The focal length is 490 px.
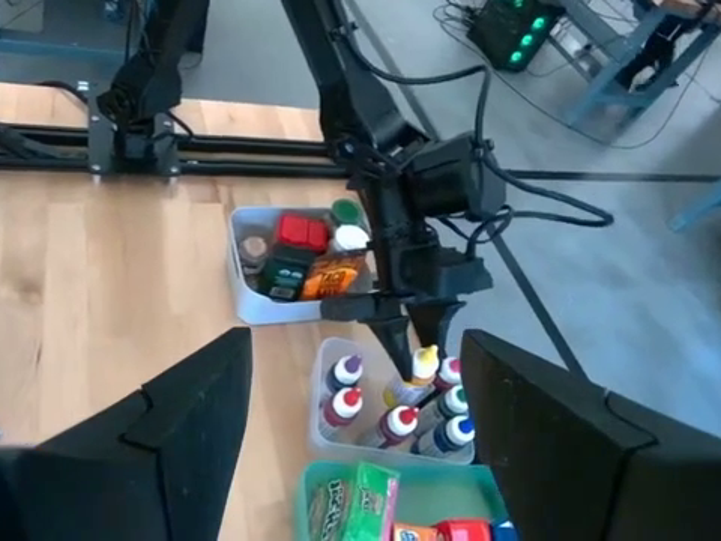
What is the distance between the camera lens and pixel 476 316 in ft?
6.460

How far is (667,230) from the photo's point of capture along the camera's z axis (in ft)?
9.556

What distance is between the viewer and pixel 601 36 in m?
3.156

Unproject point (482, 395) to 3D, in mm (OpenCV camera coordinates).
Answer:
(23, 24, 97)

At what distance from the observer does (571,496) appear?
72 millimetres

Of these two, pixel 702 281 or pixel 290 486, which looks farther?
pixel 702 281

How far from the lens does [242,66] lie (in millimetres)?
2444

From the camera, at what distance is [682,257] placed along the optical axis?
9.146 feet

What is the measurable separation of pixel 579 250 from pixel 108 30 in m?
2.309

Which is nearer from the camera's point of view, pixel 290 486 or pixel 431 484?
pixel 290 486

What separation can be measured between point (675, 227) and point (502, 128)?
112.7cm

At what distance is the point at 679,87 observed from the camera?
169.92 inches

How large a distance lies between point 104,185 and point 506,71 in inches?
134.32

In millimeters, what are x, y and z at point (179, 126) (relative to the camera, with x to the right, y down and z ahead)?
(-297, -235, 773)

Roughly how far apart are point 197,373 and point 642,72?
13.738ft

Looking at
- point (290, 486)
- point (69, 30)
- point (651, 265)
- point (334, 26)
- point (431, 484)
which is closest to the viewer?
point (334, 26)

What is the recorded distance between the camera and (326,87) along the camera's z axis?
0.454m
